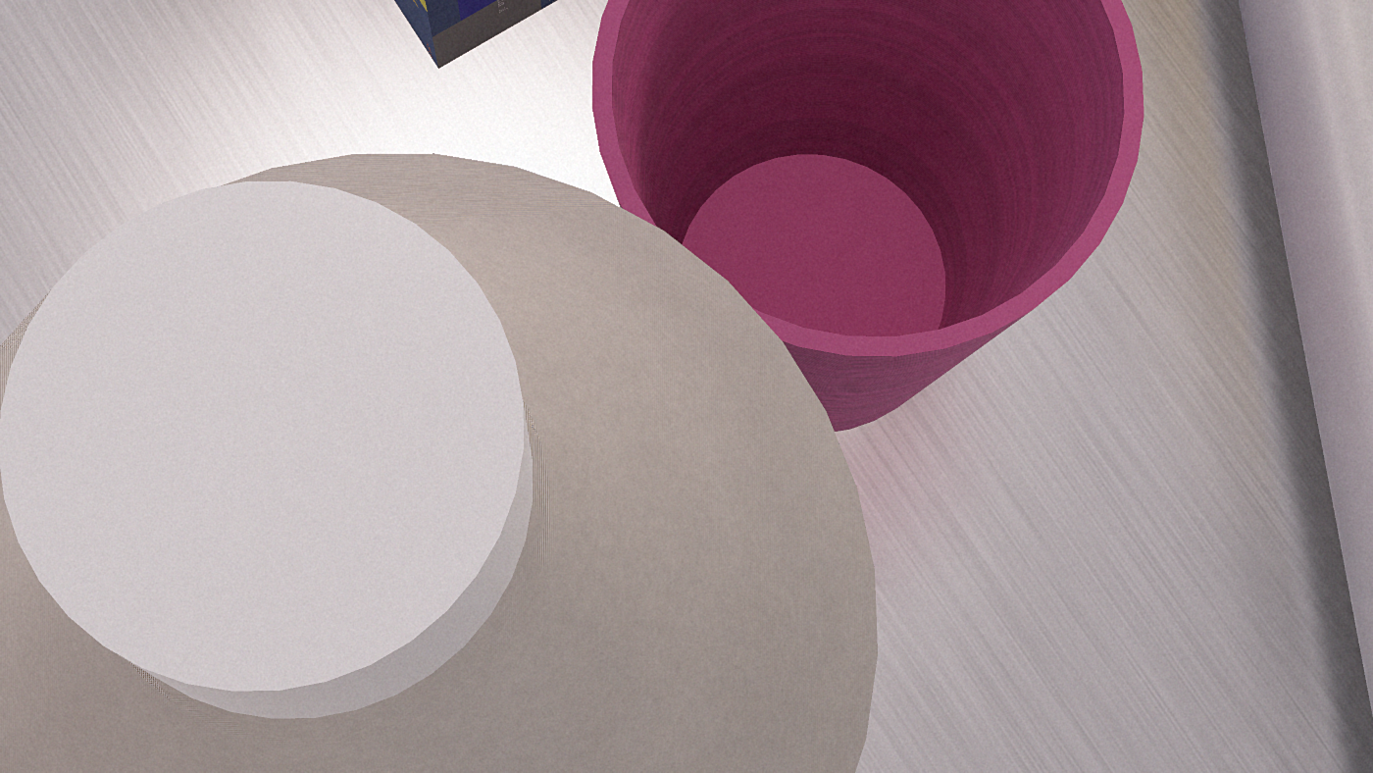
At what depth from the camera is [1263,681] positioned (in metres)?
0.447

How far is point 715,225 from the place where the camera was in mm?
461

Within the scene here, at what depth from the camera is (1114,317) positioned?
1.519 ft

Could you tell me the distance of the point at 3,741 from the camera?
18.2 centimetres

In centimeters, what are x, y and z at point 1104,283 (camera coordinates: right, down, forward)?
(8.2, -2.0, 46.5)

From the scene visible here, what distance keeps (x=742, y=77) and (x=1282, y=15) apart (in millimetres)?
109

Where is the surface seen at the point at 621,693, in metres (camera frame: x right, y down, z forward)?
(-0.005, 0.022, 0.173)

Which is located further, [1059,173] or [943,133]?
[943,133]

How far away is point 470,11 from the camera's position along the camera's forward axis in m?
0.453

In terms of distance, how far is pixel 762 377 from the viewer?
0.684 ft

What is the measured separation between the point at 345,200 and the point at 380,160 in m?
0.080

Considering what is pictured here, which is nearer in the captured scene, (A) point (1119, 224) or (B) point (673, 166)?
(B) point (673, 166)

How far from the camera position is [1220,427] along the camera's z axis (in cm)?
45.9

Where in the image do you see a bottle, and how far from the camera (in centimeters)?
(397, 506), 13.5 centimeters

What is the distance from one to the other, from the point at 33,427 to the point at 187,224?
15 millimetres

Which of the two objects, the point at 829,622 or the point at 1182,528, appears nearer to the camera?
the point at 829,622

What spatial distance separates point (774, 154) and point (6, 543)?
298 mm

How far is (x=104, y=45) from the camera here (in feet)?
1.541
